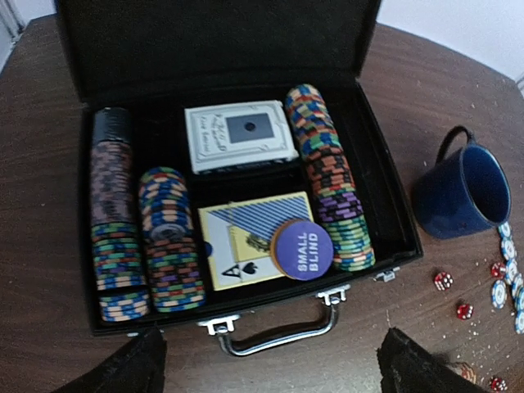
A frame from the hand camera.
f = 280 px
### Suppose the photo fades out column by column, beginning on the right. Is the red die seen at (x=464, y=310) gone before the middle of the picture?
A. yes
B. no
A. yes

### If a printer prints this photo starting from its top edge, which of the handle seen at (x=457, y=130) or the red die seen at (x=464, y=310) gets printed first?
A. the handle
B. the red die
A. the handle

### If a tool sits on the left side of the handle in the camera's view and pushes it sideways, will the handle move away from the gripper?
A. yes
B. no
A. yes

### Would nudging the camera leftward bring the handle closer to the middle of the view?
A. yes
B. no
B. no

